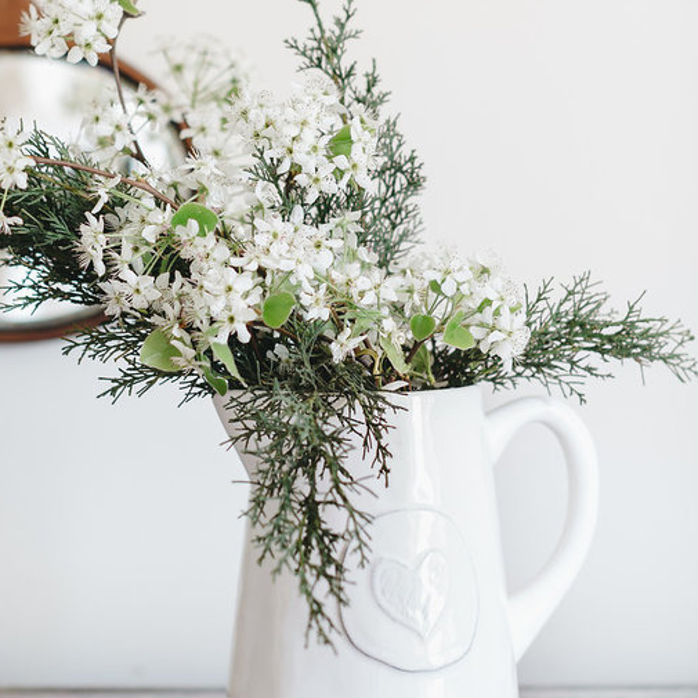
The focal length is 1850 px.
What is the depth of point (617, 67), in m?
1.10
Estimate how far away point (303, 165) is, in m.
0.83
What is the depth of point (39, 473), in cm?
111.1
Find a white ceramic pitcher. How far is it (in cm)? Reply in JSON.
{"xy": [405, 629], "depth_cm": 84.5}
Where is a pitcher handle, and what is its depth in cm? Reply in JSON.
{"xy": [575, 514], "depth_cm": 91.4}
